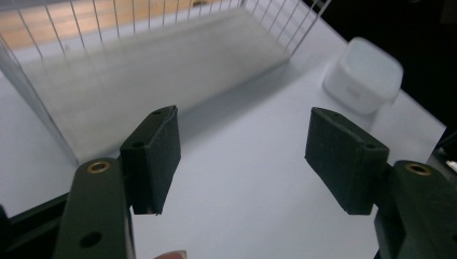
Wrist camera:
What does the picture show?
Two dark gripper fingers are open above a white surface, with a white wire rack or basket behind them and a small white rounded object to the right.
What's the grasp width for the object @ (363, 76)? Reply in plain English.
Around 112 mm, I'd say.
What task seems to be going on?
Unclear; the open gripper may be about to pick something up.
